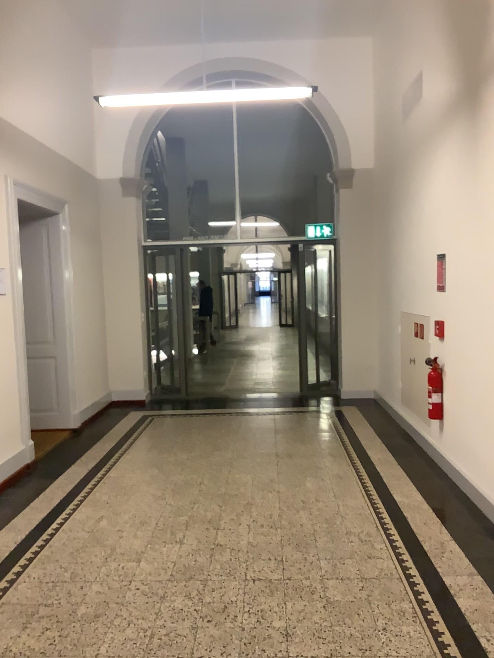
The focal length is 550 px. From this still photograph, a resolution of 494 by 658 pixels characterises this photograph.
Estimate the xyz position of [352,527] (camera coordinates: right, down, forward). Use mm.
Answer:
(661, 1273, 3406)

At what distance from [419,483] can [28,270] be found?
3.77 metres

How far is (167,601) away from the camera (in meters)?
2.68

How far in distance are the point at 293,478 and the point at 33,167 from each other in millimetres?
3494

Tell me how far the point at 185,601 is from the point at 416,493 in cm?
196

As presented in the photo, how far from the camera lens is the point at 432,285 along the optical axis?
455cm

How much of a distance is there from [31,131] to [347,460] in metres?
3.95

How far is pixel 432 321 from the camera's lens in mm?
4578

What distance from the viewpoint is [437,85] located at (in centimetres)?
418

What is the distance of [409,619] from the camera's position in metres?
2.47

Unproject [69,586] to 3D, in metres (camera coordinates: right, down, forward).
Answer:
(-0.91, 1.36, 2.82)

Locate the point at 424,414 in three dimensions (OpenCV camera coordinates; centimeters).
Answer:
(156, 80, 478)

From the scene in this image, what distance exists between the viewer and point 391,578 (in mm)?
2803

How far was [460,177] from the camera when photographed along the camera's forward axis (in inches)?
156

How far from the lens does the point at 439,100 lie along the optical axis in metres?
4.16

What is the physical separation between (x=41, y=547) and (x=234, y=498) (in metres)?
1.31

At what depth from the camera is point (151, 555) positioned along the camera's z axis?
312 centimetres

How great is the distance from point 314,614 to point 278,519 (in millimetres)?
1022
